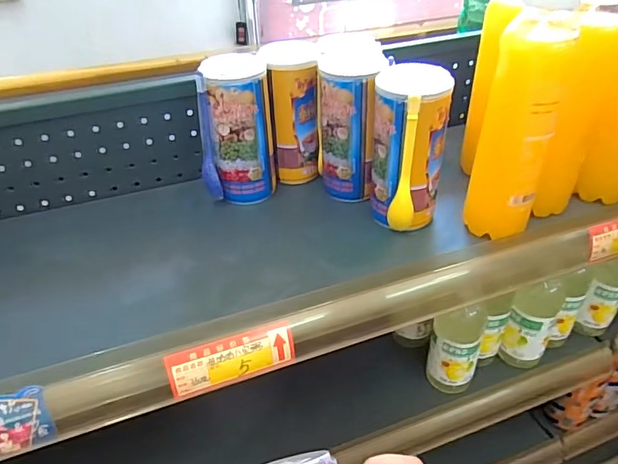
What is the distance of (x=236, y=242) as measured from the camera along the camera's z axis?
468 mm

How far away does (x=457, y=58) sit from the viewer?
61.2 cm

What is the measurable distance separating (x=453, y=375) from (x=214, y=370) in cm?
34.1

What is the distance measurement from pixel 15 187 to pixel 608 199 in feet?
2.059

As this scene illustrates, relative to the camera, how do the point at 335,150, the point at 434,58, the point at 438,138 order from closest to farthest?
the point at 438,138, the point at 335,150, the point at 434,58

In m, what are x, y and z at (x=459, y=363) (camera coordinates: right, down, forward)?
(0.179, 0.156, 0.565)

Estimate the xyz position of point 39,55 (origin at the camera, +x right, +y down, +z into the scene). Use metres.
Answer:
(-0.962, -0.630, 1.684)

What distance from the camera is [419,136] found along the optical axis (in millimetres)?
404

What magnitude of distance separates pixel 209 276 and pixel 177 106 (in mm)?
210

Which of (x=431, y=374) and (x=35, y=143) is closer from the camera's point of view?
(x=35, y=143)

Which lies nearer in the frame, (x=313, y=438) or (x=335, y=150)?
(x=335, y=150)

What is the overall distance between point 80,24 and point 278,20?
0.716 m

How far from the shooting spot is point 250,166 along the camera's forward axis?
0.494 m

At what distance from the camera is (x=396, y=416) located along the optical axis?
0.639 m

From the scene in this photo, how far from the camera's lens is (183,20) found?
1790 mm

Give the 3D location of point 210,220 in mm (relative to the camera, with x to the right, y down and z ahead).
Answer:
(-104, -12, 500)

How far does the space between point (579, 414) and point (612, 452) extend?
1.194ft

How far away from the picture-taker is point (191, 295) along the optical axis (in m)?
0.407

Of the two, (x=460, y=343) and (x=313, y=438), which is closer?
(x=460, y=343)

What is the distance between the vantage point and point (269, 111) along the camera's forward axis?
488mm

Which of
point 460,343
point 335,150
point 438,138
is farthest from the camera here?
point 460,343

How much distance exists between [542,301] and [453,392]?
0.523ft

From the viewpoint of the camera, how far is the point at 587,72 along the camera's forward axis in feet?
1.354
